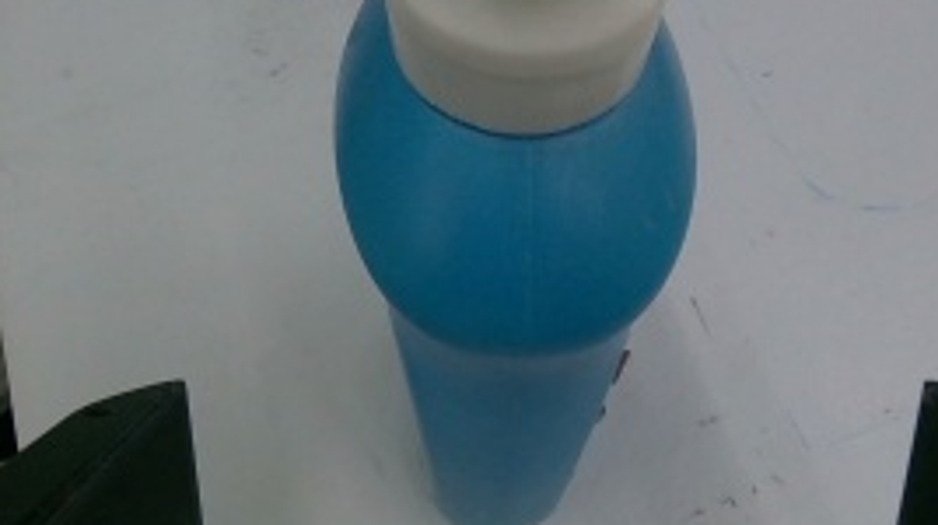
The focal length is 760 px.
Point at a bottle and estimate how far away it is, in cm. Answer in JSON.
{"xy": [519, 138], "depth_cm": 9.0}
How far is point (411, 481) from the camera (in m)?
0.251
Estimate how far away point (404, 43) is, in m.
0.085
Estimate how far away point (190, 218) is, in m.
0.287
